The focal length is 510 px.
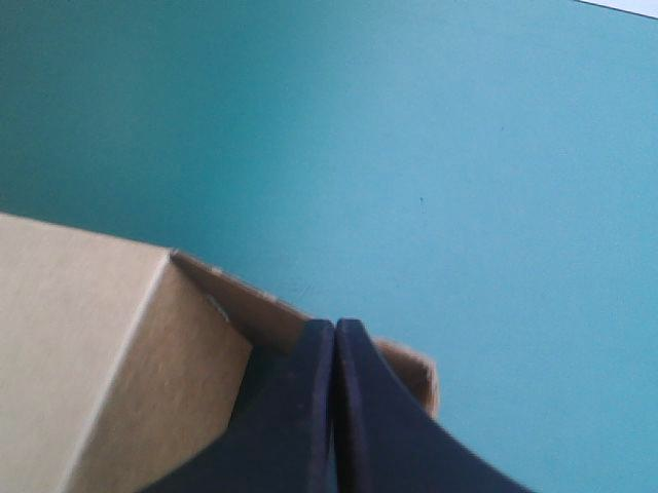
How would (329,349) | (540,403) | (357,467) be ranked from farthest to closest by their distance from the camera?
1. (540,403)
2. (329,349)
3. (357,467)

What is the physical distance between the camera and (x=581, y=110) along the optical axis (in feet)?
1.332

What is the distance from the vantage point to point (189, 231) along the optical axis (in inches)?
15.09

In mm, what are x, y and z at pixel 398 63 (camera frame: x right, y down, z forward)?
(59, -133, 426)

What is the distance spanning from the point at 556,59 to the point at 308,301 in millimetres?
285

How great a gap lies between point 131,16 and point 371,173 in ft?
0.847

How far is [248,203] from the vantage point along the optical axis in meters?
0.389

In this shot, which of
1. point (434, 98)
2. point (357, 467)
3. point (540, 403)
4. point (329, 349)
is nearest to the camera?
point (357, 467)

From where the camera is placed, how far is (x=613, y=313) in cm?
35.3

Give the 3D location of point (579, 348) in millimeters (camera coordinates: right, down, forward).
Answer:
(170, 85, 346)

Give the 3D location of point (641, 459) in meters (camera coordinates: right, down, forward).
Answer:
(0.198, 0.150, 0.323)

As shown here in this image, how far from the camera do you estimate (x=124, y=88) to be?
0.427m

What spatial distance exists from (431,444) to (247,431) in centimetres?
2.6

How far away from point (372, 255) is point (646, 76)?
27.0 cm

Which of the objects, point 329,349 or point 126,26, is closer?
point 329,349

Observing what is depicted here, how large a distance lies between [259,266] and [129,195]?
11.8cm

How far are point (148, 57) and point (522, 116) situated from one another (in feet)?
1.031

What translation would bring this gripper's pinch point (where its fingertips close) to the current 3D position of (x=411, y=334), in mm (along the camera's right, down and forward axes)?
(57, 45, 229)

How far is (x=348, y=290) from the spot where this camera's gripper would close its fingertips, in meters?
0.242

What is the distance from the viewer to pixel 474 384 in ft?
1.115

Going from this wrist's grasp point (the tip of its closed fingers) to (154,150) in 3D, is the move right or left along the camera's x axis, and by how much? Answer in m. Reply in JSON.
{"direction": "left", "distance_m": 0.139}

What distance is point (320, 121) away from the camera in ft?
1.344

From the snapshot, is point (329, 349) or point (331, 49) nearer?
point (329, 349)

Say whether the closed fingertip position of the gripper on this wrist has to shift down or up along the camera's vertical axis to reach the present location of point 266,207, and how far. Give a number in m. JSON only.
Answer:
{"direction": "up", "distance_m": 0.043}

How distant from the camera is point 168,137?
410mm

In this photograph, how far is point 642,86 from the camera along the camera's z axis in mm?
412

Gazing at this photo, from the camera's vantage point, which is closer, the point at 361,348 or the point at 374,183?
the point at 361,348
